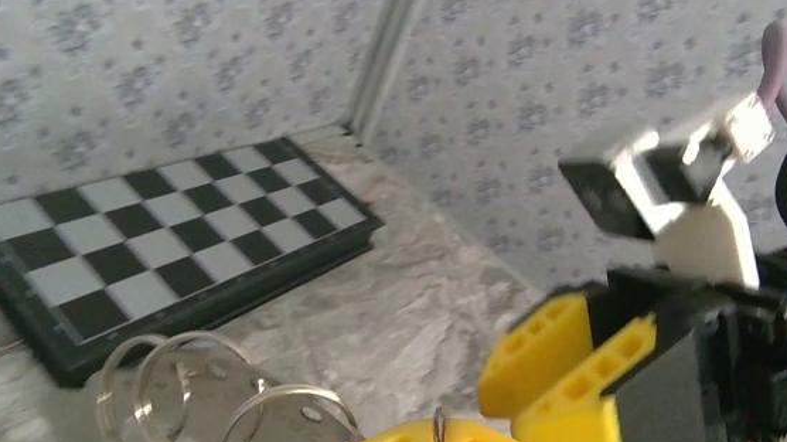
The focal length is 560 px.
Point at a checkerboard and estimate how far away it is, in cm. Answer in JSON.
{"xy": [171, 248], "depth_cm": 50.5}
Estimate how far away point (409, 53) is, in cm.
82.3
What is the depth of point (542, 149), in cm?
75.8
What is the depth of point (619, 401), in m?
0.18
